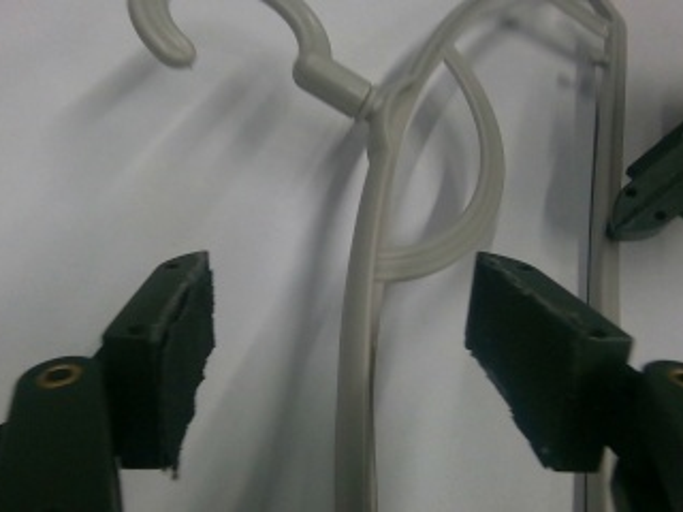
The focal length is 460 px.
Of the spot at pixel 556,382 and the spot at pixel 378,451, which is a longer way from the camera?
The spot at pixel 378,451 is the farther one.
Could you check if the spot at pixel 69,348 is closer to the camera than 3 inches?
nope
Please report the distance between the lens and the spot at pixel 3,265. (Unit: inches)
About 5.2 inches from the camera.
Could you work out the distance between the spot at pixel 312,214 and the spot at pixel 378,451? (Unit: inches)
Estimated: 3.2 inches.
